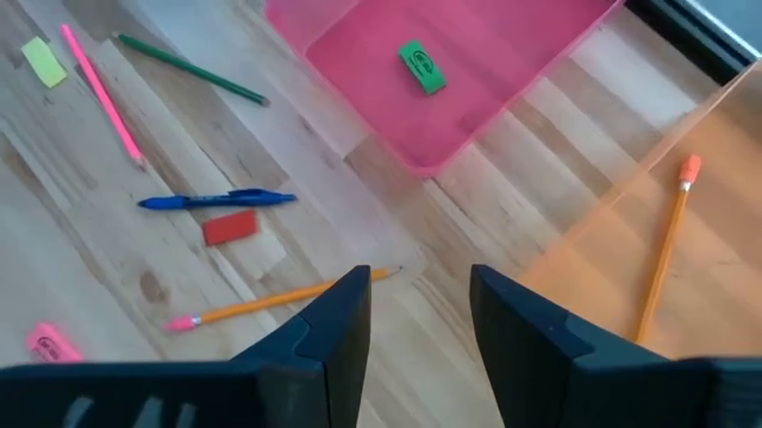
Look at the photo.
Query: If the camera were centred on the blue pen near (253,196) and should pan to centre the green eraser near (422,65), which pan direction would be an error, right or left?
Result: left
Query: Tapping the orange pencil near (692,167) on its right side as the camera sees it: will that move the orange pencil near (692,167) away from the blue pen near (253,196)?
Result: no
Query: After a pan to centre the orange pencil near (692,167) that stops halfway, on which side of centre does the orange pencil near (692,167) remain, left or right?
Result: right
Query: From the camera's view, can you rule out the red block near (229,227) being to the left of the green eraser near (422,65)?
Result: no
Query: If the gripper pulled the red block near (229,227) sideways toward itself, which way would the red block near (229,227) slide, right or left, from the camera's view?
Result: right
